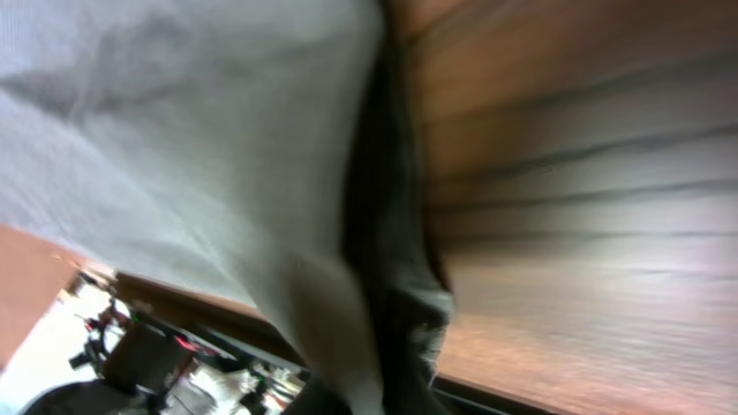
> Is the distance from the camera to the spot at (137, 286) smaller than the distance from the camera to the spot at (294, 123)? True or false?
false
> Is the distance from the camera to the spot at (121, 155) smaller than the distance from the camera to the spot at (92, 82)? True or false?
false
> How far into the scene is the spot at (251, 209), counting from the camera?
approx. 8.9 cm
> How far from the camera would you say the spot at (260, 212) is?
approx. 8.8 cm
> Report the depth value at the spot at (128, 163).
approx. 10.6 cm
